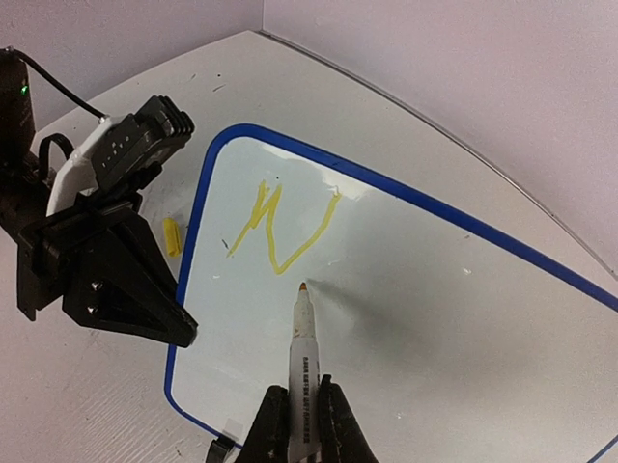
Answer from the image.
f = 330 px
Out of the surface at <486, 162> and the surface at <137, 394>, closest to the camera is the surface at <137, 394>.
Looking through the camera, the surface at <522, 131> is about 39.8 cm away.
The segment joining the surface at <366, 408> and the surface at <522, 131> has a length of 44.5 cm.
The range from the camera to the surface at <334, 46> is 55.6 cm.
